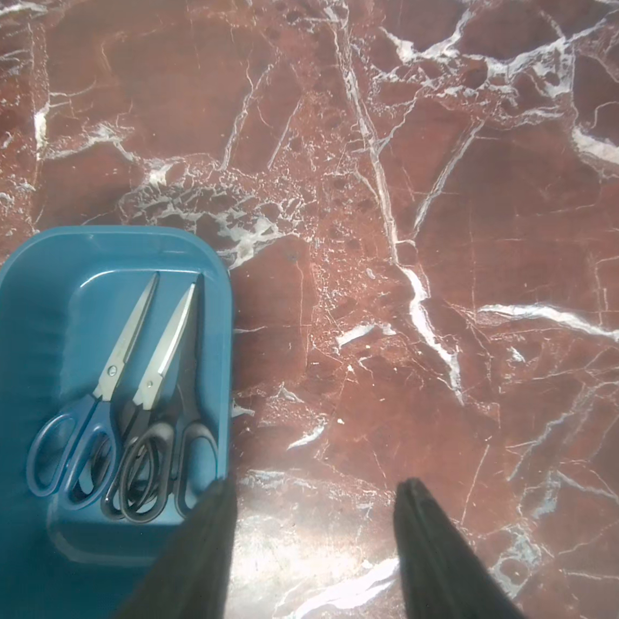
What's the depth to the blue-handled scissors @ (75,449)?
26.3 cm
The blue-handled scissors @ (75,449), left of the hand or right of it?
Left
